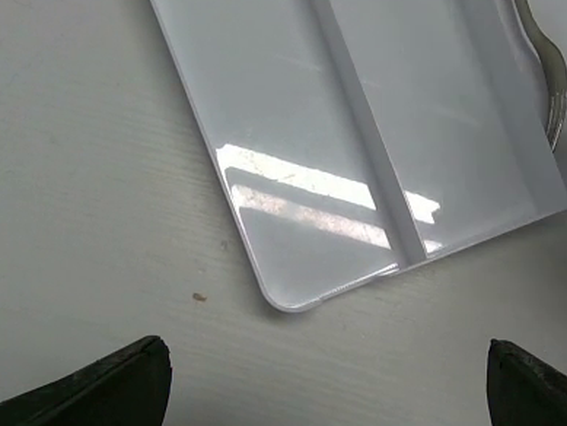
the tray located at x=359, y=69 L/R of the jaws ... Right
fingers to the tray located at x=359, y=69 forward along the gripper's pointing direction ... 20.3 centimeters
